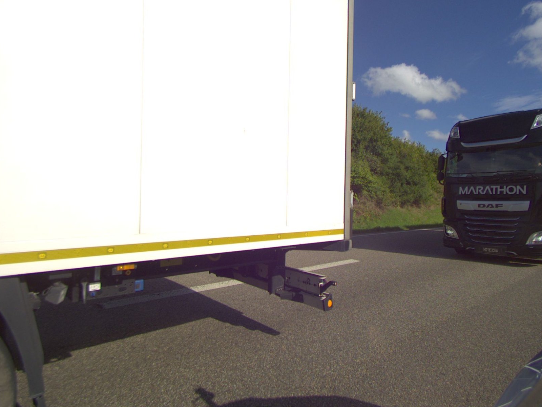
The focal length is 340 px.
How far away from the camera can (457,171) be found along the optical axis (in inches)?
398

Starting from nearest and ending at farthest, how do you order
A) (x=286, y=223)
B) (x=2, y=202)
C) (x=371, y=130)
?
1. (x=2, y=202)
2. (x=286, y=223)
3. (x=371, y=130)

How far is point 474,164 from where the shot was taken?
32.0 ft

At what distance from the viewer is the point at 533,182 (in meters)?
7.95

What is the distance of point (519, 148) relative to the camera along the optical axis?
9809 mm

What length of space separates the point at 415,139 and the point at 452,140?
128ft

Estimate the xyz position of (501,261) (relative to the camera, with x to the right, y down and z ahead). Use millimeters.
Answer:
(5837, 1400, 8630)

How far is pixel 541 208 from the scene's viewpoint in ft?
25.8

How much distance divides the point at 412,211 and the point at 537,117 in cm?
2291

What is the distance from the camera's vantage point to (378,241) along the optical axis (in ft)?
40.5

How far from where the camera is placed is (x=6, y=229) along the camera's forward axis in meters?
1.57

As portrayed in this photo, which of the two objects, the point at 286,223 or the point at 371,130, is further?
the point at 371,130

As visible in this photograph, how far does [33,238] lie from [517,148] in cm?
1159

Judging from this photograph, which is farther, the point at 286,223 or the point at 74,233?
the point at 286,223

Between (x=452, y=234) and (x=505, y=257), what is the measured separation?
1.41 metres

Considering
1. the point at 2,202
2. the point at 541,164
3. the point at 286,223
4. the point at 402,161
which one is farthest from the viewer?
the point at 402,161

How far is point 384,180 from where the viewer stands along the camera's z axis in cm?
3086

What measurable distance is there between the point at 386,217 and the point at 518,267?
17.9 m

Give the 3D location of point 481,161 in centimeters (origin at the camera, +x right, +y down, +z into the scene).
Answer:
(607, -116, 979)

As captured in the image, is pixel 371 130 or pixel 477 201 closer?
pixel 477 201

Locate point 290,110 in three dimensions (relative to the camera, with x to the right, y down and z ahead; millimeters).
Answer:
(158, -742, 2776)

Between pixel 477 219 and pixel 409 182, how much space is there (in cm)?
2434

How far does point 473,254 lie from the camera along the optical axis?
9.49m
